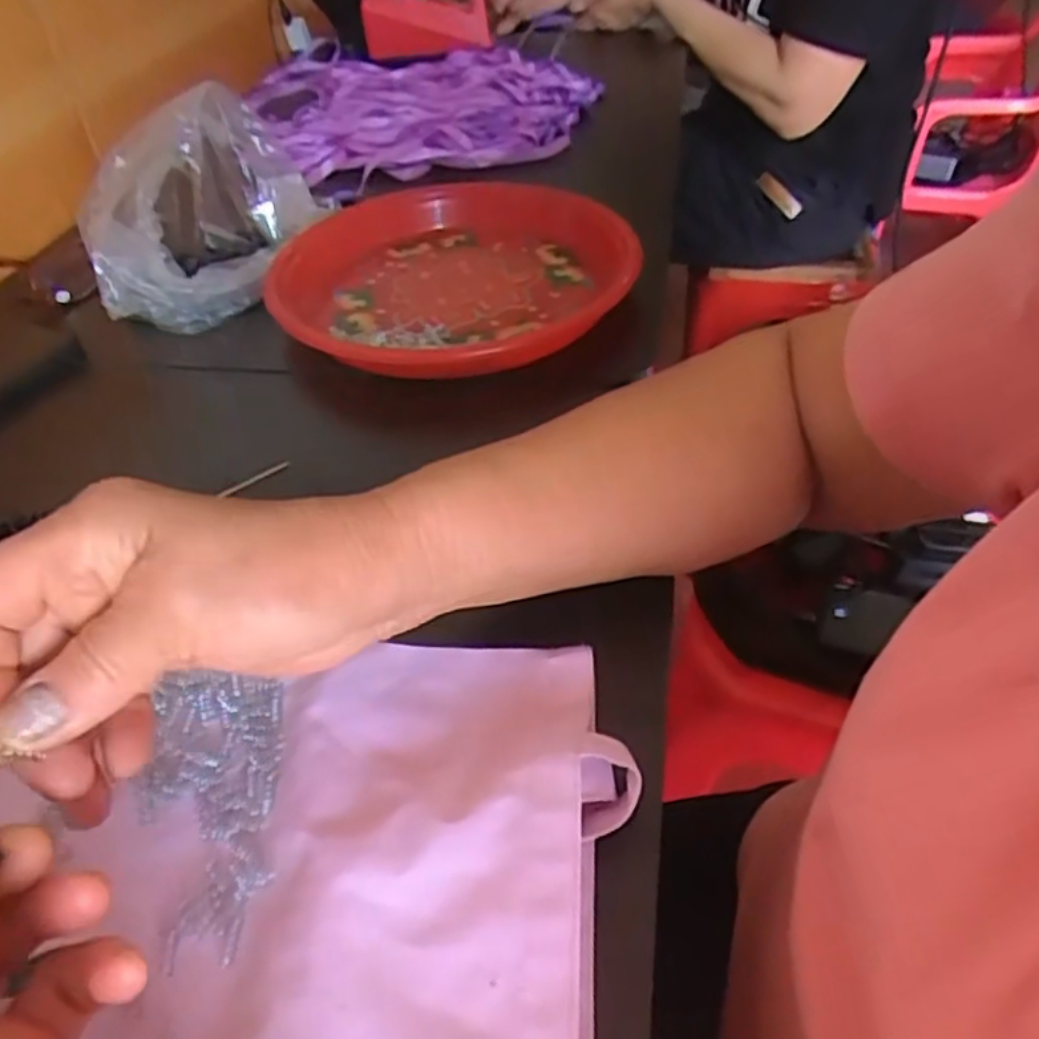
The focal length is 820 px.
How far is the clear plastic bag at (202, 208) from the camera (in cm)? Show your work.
Edges: (102, 305), (290, 159)
Real size ~ 15.9 cm
Size in pixels = sqrt((290 - 102)**2 + (305 - 159)**2) = 238 px
Distance from the camera = focal length * real size / size in pixels = 820 * 15.9 / 238 = 54.8 cm
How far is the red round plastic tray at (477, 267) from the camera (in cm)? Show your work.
Edges: (263, 287), (642, 265)
Real size ~ 25.1 cm
Size in pixels = sqrt((642 - 263)**2 + (287 - 265)**2) = 380 px
Distance from the camera = focal length * real size / size in pixels = 820 * 25.1 / 380 = 54.2 cm
